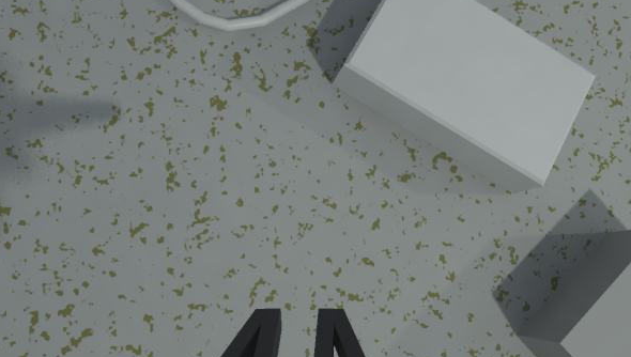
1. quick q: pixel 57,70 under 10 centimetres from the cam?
No.
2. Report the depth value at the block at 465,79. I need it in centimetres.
Roughly 22.3 centimetres.
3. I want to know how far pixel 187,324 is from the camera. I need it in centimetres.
Roughly 22.4 centimetres.
